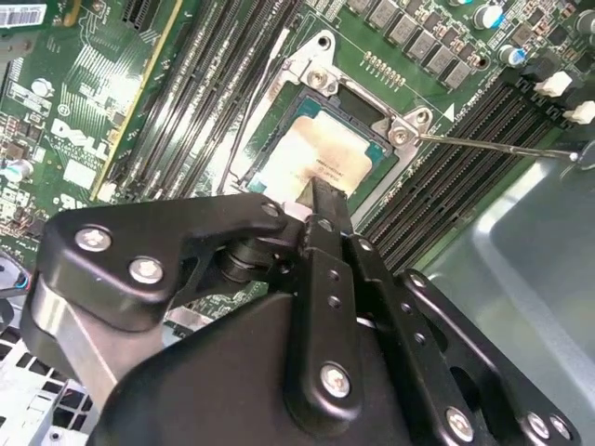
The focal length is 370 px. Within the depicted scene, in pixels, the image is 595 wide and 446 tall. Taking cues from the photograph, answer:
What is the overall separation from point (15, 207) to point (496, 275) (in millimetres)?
249

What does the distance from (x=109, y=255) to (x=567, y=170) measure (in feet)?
0.641

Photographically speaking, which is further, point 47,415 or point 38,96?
point 47,415

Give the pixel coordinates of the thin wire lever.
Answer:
(492,145)

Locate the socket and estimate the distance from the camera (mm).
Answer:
(358,93), 163 mm

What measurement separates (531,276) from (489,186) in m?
0.050

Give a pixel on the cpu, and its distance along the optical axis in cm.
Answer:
(326, 153), 17.2 cm

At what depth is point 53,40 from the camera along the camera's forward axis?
153mm

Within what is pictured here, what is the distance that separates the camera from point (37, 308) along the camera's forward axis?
0.071 m

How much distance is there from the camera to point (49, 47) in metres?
0.154

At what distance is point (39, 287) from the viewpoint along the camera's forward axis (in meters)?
0.069

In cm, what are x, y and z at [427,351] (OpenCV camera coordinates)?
(2.9, 2.9, 8.1)

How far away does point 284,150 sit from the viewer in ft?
0.561

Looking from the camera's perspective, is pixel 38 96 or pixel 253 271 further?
pixel 38 96

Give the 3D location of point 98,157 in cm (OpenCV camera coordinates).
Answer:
(-9.8, -3.1, 18.0)

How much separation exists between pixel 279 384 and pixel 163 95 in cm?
14.1

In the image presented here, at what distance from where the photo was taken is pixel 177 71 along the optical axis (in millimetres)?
158

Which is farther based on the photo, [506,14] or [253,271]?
[506,14]

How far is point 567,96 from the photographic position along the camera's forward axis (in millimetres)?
152

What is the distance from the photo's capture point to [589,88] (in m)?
0.167
